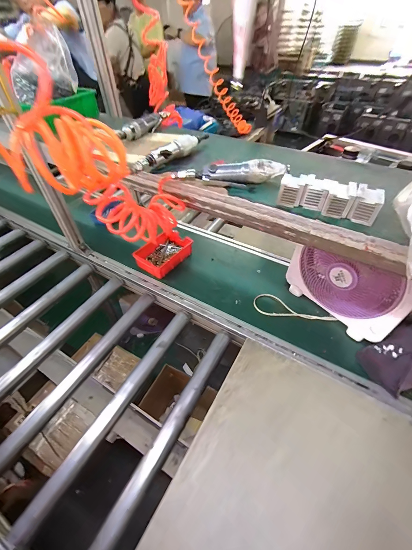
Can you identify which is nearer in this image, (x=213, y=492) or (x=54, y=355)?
(x=213, y=492)

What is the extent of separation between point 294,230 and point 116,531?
0.666 metres

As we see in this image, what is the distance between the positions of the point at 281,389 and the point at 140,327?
104.5 cm

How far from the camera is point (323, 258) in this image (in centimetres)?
70.8

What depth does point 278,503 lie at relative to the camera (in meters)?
0.486

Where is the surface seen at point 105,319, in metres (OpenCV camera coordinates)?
(-0.516, 0.230, 1.261)

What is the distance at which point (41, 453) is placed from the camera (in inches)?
34.27

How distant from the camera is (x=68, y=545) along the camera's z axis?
690mm

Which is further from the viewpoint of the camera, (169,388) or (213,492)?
(169,388)

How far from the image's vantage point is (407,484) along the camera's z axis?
48.7cm

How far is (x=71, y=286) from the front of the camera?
89.0cm

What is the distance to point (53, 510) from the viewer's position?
27.24 inches

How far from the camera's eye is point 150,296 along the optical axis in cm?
82.9

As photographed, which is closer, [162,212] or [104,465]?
[162,212]

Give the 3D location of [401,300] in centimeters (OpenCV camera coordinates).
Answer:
(45.8, 6.0, 57.6)

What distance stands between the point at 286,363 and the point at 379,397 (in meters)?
0.234

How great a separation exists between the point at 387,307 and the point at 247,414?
0.429m

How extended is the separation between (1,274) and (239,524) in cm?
102.4

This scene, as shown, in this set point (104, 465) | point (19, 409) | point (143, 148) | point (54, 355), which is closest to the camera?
point (143, 148)

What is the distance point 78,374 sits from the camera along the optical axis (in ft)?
2.191

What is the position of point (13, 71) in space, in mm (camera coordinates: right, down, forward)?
(-558, -588, 711)

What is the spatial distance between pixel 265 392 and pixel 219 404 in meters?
0.117

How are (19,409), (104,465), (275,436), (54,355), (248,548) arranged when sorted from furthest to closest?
(54,355), (19,409), (104,465), (275,436), (248,548)
